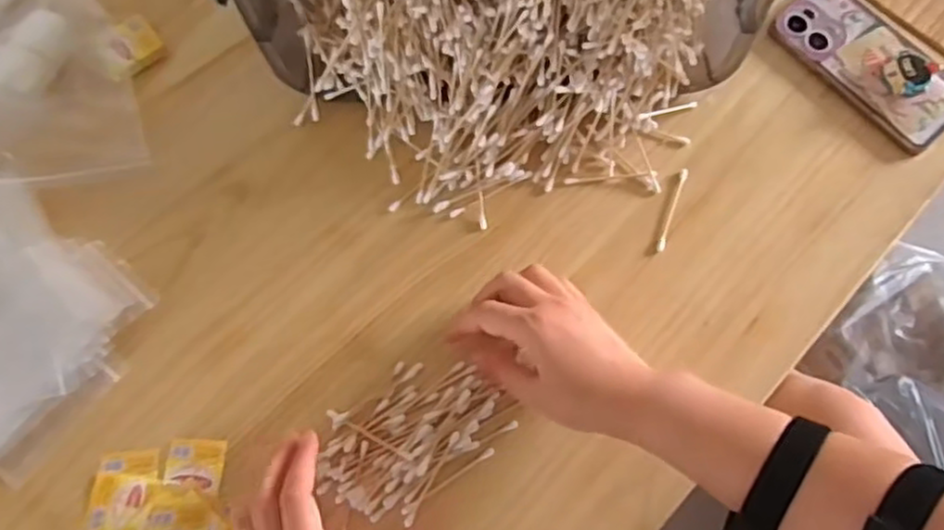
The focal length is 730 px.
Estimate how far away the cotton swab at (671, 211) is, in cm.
57.4
